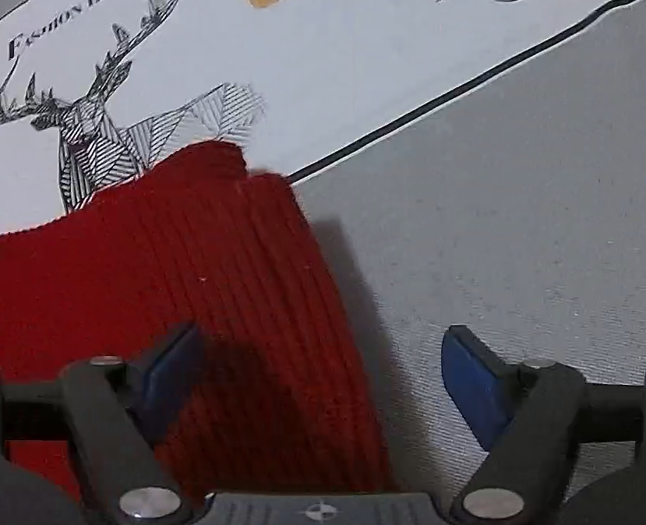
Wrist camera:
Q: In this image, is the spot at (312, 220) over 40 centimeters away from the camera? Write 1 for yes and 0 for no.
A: 0
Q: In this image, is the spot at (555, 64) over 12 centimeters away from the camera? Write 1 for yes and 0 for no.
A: 1
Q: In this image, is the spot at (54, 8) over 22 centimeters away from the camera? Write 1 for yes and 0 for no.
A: 1
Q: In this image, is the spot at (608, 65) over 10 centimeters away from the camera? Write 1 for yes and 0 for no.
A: 1
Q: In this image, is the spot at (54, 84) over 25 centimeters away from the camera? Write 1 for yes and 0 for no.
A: 1
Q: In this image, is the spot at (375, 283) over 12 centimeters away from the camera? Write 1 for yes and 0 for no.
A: 1
